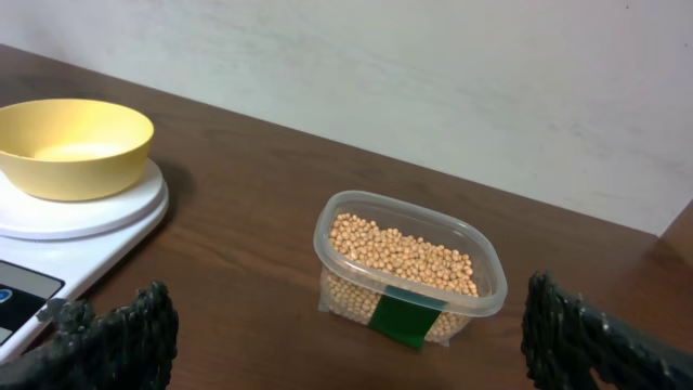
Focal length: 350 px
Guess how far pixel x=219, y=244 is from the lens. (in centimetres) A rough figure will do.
34 centimetres
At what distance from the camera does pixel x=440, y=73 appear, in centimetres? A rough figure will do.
55 centimetres
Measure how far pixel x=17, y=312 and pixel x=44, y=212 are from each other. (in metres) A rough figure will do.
0.08 metres
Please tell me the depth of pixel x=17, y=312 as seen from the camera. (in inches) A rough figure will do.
9 inches
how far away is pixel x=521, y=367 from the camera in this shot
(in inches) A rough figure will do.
11 inches
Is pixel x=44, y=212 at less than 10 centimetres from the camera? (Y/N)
N
